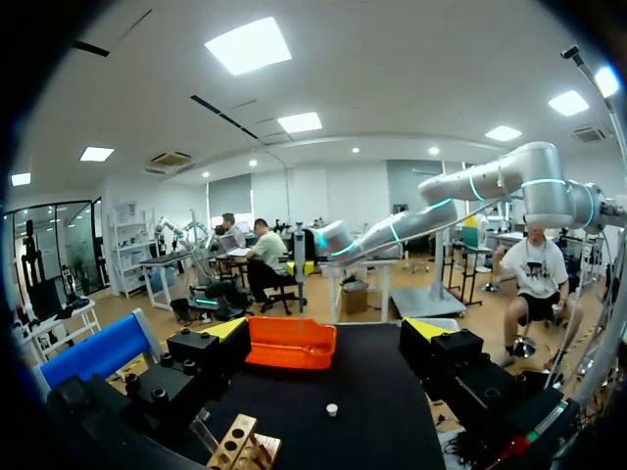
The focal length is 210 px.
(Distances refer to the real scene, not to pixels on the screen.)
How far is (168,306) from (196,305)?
53.4 centimetres

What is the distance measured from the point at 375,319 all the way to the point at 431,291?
30.61 inches

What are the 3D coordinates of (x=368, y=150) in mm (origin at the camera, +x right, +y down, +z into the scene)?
(1011, -2078, 4193)

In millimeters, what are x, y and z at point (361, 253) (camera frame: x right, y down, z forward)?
(135, 31, 713)

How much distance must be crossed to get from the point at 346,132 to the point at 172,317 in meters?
4.101

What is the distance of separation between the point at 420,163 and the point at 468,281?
3.532m

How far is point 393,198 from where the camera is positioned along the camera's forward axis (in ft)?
16.894

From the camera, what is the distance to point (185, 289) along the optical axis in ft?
11.028

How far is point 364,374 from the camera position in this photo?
45.8cm

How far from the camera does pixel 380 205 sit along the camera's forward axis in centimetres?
521.4

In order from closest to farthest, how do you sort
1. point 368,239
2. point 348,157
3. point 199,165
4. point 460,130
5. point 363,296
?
point 368,239
point 363,296
point 460,130
point 199,165
point 348,157

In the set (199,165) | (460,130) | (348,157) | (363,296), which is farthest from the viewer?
(348,157)

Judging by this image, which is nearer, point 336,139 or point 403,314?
point 403,314

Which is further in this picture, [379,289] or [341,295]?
[379,289]

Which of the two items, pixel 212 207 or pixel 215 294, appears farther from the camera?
pixel 212 207

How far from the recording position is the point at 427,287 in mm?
2616

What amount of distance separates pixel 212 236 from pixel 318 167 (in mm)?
3243

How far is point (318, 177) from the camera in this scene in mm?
5131

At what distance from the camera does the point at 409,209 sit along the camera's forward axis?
5128mm

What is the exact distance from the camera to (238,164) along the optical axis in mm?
4335

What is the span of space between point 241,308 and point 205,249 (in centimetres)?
147.3

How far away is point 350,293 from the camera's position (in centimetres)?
228.7

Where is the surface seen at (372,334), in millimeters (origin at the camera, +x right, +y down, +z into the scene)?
(170, 309, 651)
